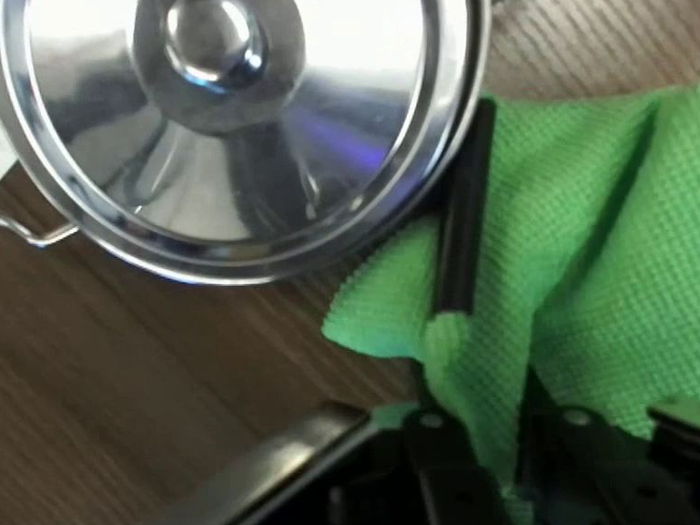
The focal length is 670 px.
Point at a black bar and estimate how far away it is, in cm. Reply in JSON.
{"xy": [461, 219], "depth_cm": 13.8}
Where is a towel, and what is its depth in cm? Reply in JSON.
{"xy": [690, 264], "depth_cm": 14.5}
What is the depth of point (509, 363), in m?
0.143
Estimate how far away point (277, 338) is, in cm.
18.6
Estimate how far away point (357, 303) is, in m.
0.156
